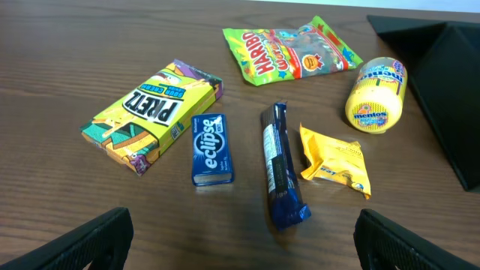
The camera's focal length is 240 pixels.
1. If we only count the gripper's forward direction, how far is the yellow packet from the fingertips, in inches? Leave out the unit.
4.8
2. Does the yellow packet appear on the left or right relative to the tool tip?
right
